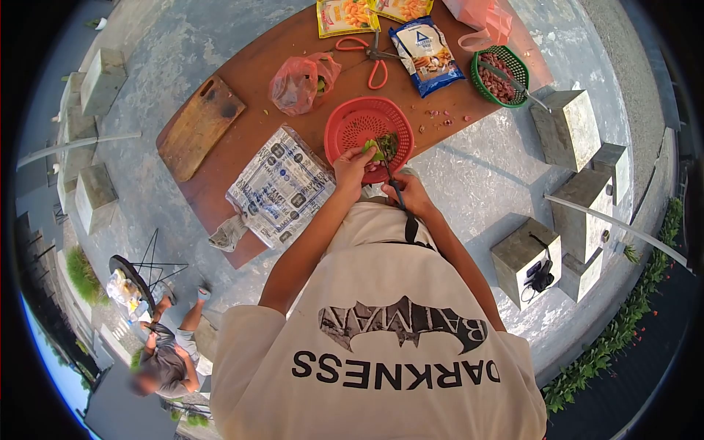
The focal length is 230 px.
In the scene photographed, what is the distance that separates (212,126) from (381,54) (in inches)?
21.85

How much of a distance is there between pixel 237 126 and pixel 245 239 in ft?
1.22

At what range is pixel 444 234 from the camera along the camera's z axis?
17.57 inches

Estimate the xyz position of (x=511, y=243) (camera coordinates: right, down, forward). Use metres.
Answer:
(1.228, 0.215, 1.505)

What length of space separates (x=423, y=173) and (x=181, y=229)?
192.3 cm

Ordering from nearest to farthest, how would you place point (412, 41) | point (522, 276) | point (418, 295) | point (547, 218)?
point (418, 295), point (412, 41), point (522, 276), point (547, 218)

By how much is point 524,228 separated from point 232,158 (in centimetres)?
202.1

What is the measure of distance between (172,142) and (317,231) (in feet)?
2.10

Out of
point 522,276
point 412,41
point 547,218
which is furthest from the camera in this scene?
point 547,218

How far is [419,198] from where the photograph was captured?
48.3 centimetres

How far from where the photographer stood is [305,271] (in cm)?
40.5

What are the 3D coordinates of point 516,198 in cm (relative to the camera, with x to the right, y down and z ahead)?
(128.2, -14.6, 150.1)

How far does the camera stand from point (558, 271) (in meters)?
1.30

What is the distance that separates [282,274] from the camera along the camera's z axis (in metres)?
0.41

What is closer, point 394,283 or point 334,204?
point 394,283

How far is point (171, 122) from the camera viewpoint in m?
0.53

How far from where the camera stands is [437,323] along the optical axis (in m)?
0.25

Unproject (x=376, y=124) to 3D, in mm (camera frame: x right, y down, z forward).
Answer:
(51, -265, 609)

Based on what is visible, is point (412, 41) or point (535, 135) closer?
point (412, 41)

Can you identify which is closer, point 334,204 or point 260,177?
point 334,204

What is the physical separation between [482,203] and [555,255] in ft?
2.54

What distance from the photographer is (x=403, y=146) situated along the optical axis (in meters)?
0.60

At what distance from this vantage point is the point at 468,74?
0.54 meters
